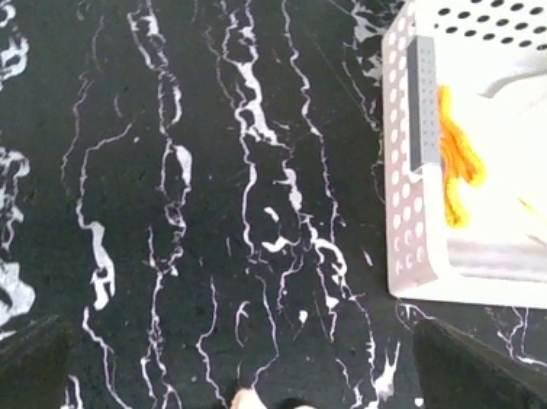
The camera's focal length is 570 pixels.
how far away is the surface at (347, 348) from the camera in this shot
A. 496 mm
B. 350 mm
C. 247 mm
B
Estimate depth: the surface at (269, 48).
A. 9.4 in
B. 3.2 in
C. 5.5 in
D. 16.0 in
D
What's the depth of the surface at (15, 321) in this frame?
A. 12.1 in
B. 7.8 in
A
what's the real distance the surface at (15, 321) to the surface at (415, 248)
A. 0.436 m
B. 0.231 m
B
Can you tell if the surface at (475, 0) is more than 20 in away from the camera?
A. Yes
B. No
B
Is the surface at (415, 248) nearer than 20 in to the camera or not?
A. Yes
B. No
A
